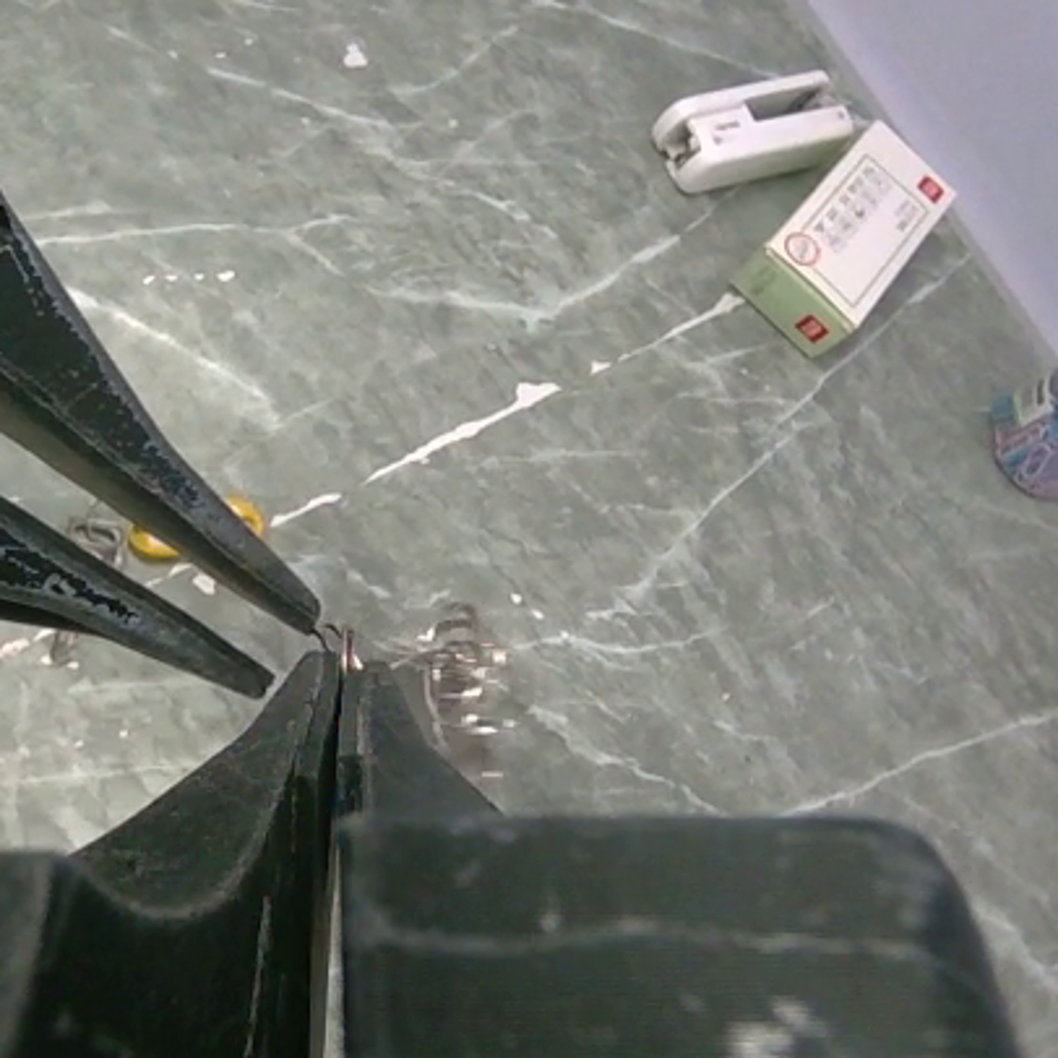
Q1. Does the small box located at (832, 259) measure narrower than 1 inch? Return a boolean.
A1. false

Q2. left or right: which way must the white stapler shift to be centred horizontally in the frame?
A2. left

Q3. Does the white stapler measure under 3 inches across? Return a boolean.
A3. true

